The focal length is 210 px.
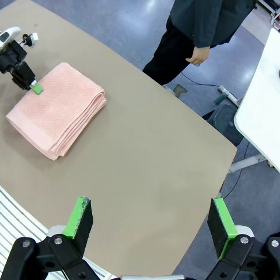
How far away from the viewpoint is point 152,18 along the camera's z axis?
2127mm

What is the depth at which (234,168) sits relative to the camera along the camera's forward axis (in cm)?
141.5

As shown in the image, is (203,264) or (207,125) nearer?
(207,125)

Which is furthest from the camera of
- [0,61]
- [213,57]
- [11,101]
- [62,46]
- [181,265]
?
[213,57]

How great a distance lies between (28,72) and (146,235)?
570 mm

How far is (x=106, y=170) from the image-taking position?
0.60 m

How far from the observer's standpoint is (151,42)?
198.3cm

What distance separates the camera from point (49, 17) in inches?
28.61

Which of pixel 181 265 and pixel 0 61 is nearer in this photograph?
pixel 0 61

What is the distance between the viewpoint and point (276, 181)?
1844mm

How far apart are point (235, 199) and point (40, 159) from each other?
162.5 centimetres

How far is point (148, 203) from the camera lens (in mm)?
594

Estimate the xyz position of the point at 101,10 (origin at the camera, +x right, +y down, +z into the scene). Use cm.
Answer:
(-42.6, -142.9, 199.0)

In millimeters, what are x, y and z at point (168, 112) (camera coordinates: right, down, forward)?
(96, -93, 712)

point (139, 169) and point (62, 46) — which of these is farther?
point (62, 46)

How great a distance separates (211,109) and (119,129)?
1.46 meters

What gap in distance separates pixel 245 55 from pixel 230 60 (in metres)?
0.37

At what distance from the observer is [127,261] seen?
1.719 ft

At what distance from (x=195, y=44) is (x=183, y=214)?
669 mm

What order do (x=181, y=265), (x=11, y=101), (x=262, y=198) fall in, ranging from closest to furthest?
(x=11, y=101) → (x=181, y=265) → (x=262, y=198)

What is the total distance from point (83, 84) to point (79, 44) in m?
0.24

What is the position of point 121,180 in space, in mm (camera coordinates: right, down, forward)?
(-53, 115, 598)

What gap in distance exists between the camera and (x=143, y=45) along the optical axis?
1943 millimetres
